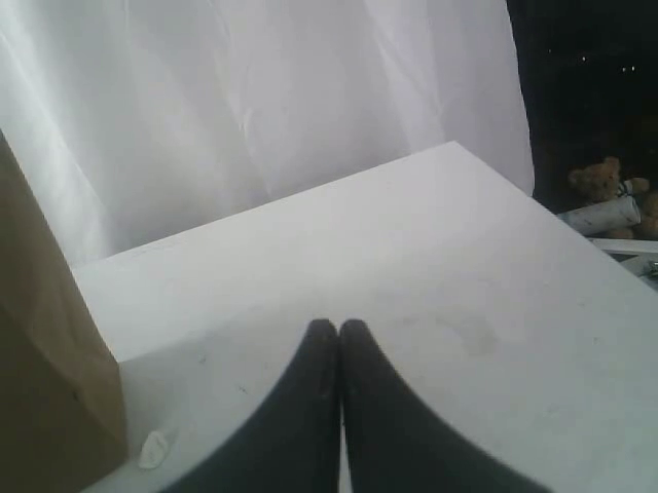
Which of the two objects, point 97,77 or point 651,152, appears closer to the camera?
point 97,77

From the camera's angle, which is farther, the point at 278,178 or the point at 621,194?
the point at 621,194

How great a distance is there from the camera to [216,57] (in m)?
0.73

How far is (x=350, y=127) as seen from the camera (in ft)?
2.66

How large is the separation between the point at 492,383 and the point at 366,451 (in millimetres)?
340

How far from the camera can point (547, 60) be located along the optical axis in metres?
1.96

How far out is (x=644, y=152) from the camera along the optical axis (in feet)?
5.91

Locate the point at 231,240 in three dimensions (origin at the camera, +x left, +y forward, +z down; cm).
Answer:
(13.4, 70.5, 2.2)

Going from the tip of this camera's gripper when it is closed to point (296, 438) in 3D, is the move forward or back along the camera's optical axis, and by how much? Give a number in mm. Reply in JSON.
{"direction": "back", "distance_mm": 49}

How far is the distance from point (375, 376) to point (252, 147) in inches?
28.89

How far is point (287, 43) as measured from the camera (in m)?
0.74

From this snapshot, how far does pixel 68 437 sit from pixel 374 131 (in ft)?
1.98

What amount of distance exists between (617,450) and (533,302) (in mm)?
144

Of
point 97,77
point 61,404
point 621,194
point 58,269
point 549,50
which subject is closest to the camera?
point 61,404

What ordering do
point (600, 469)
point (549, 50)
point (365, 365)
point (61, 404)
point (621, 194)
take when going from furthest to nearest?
point (549, 50) > point (621, 194) > point (61, 404) > point (600, 469) > point (365, 365)

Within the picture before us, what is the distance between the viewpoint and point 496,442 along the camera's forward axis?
0.34 meters

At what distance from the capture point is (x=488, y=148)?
0.86 meters

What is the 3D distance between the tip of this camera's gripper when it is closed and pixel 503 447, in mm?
262

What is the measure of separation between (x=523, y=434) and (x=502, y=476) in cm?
31.4

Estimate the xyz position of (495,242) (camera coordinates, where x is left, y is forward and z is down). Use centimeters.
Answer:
(-17.2, 52.4, 1.8)

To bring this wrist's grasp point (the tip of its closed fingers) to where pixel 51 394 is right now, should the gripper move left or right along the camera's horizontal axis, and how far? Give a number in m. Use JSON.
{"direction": "left", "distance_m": 0.192}

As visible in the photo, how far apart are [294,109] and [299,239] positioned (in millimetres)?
239

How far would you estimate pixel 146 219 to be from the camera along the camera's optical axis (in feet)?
2.67

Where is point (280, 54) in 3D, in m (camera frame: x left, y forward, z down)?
(0.070, 0.748, -0.250)

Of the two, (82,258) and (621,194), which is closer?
(82,258)

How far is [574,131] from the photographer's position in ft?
6.53

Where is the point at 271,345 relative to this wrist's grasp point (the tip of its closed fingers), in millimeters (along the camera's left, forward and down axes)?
(55, 364, 81)
